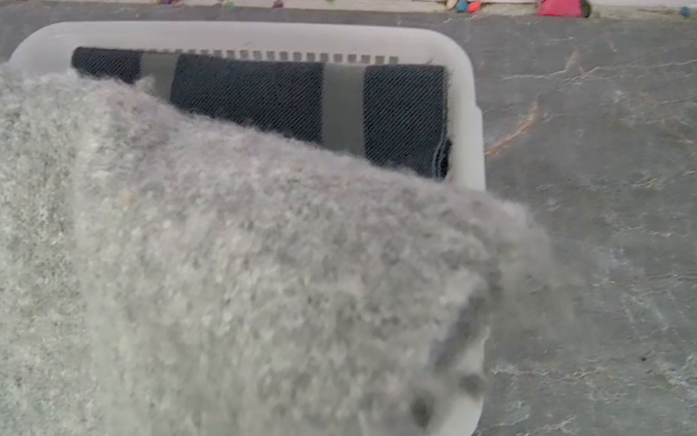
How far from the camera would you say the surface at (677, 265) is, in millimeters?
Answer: 404 millimeters
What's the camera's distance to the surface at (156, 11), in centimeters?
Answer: 50.9 centimeters
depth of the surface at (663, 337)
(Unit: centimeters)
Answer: 38.4 centimeters
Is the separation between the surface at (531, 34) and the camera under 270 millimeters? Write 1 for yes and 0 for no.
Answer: 0
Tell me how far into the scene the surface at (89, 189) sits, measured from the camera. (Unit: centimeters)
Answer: 12.5 centimeters
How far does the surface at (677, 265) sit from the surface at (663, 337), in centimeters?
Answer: 5.7 centimeters
